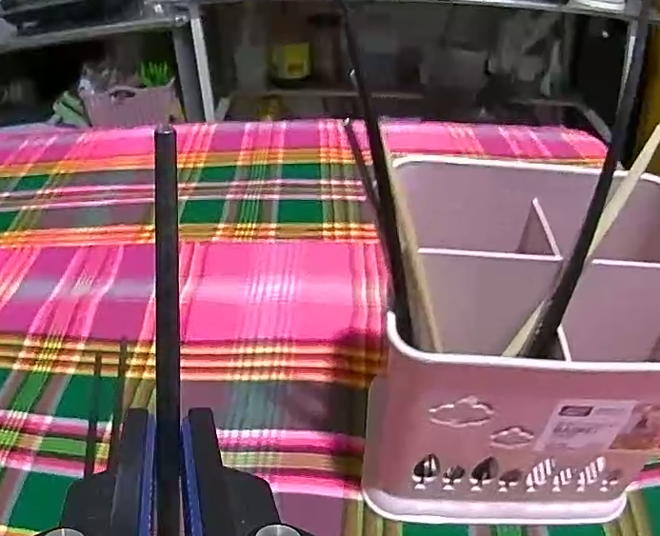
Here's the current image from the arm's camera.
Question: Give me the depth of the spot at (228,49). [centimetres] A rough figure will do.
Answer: That's 147 cm.

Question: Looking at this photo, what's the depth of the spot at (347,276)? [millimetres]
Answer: The spot at (347,276) sits about 418 mm away.

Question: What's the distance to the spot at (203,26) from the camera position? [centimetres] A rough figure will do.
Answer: It's 120 cm away.

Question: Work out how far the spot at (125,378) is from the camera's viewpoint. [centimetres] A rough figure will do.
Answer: I'd estimate 34 cm.

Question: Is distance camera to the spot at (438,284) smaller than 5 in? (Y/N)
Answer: N.

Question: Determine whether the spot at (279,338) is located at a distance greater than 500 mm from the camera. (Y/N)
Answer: N.

